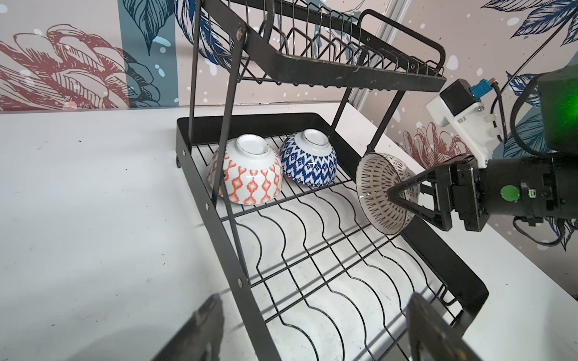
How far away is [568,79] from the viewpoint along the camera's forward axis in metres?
0.166

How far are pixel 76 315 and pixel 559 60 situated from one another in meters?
0.821

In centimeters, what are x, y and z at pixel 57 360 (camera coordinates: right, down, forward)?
(-18.7, 13.6, 23.4)

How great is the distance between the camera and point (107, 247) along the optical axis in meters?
0.305

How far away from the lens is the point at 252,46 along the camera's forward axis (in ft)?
0.603

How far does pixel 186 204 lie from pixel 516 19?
72.7 centimetres

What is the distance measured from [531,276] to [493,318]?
0.597 feet

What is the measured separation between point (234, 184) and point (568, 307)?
0.629 m

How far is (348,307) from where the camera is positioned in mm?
305

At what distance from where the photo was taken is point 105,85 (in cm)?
47.3

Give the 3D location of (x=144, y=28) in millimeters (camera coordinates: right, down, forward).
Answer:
(-250, -251, 448)

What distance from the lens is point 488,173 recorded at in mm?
238

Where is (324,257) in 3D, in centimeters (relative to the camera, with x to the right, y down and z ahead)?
(5.0, 9.7, 34.3)

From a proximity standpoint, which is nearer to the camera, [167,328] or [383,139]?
[167,328]

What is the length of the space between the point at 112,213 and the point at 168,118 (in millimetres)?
216

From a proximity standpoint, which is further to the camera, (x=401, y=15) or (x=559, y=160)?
(x=401, y=15)

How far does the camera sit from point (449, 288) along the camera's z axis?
365 millimetres

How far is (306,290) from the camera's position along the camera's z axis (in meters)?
0.310

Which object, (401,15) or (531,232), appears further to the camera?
(401,15)

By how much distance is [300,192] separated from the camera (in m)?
0.418

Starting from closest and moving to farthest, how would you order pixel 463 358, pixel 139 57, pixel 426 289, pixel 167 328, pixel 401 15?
pixel 463 358
pixel 167 328
pixel 426 289
pixel 139 57
pixel 401 15

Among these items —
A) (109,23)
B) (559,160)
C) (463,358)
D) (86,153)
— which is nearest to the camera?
(463,358)

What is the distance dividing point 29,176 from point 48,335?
194 millimetres
